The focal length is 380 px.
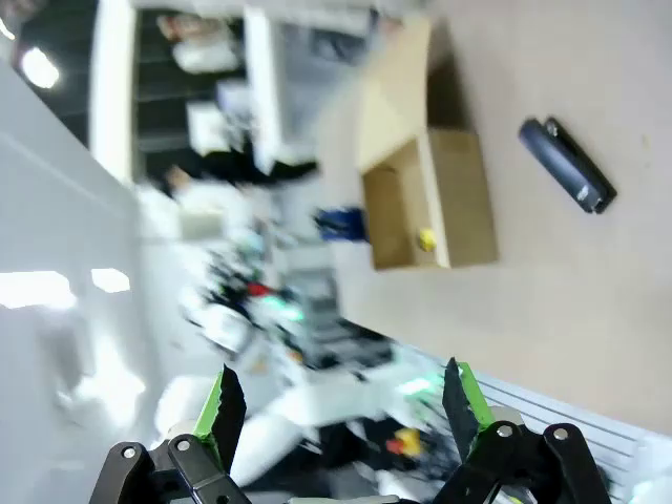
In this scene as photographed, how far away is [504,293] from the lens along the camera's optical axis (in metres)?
0.491

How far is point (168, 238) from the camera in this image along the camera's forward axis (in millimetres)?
5830

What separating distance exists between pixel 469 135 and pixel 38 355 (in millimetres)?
2777

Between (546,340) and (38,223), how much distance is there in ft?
10.432

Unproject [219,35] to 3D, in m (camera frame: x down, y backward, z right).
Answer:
(-3.165, -4.494, -1.622)

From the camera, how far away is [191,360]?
576.8cm

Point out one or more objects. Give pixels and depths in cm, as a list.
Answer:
- stapler [567,164]: 31.5 cm
- open carton [462,194]: 47.7 cm

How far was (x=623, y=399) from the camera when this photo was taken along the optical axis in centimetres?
30.6

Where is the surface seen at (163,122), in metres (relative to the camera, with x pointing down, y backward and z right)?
(-2.335, -5.626, -2.887)

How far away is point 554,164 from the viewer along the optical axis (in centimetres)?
32.7

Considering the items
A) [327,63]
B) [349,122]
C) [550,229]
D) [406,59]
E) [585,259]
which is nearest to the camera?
[585,259]

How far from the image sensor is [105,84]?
515.7 centimetres

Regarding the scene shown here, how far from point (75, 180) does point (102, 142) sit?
2.691 metres

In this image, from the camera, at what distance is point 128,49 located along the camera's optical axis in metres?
5.220

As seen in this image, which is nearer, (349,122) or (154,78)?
(349,122)

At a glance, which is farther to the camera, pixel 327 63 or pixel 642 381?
pixel 327 63

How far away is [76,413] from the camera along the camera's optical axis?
7.536ft

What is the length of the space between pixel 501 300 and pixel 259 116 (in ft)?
6.370
